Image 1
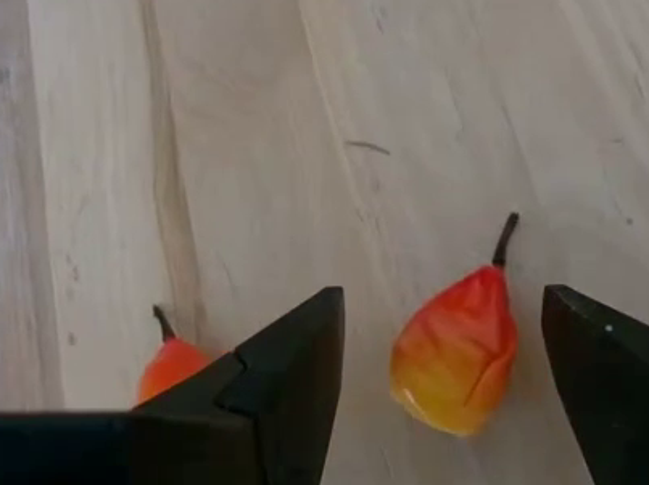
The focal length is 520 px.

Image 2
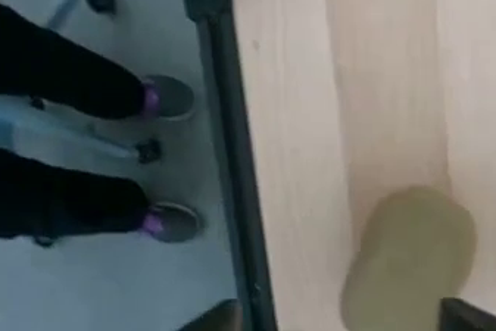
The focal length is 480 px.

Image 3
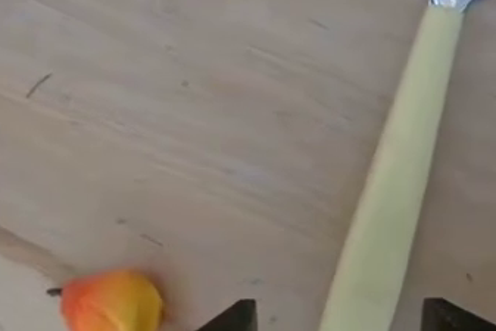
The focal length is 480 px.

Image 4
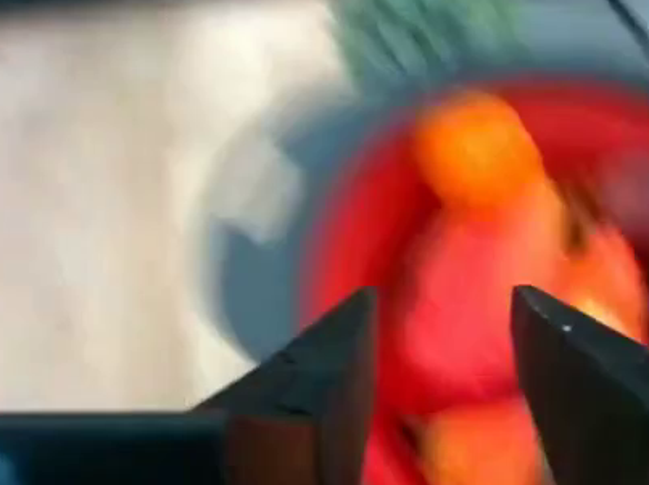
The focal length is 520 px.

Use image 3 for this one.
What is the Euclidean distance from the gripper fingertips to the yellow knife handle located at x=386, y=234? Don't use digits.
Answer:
Thirty-five millimetres.
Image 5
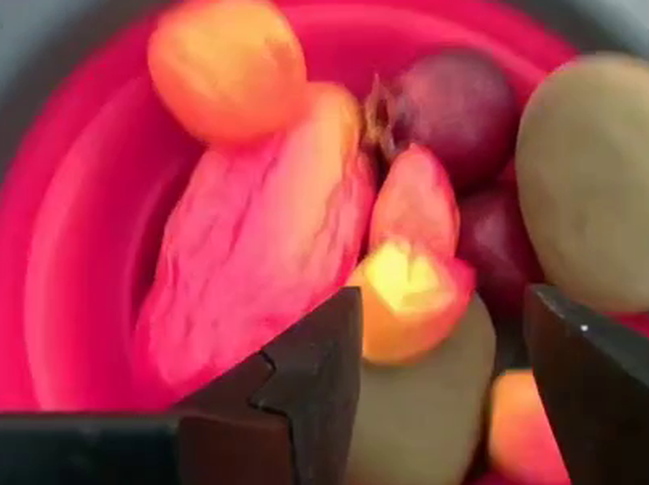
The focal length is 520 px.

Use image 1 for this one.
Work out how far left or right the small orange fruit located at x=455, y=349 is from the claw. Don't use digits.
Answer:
Right: two millimetres.
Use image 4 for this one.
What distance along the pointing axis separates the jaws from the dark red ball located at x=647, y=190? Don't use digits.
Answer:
Seventy-nine millimetres.
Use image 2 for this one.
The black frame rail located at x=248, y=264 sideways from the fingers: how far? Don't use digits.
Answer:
Left: thirty-four millimetres.
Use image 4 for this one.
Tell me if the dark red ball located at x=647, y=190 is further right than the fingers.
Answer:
Yes.
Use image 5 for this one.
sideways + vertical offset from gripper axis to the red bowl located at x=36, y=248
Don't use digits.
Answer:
Left: ninety-one millimetres, up: eight millimetres.
